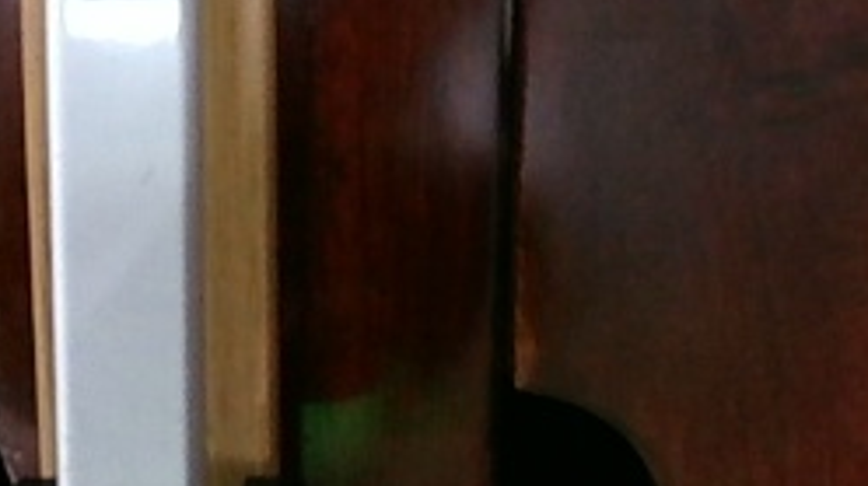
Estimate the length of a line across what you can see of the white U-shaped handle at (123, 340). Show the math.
Physical size ~ 1.4 cm
Edges: (55, 341), (198, 340)
Size in pixels = sqrt((198 - 55)**2 + (341 - 340)**2) = 143 px
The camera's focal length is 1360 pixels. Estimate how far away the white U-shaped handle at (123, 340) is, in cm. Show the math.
Depth = focal length * physical size / size in pixels = 1360 * 1.4 / 143 = 13.3 cm
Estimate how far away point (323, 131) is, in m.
0.160
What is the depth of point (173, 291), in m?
0.131
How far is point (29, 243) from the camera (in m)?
0.165
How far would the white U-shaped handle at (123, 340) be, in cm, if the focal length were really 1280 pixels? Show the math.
Depth = focal length * physical size / size in pixels = 1280 * 1.4 / 143 = 12.5 cm
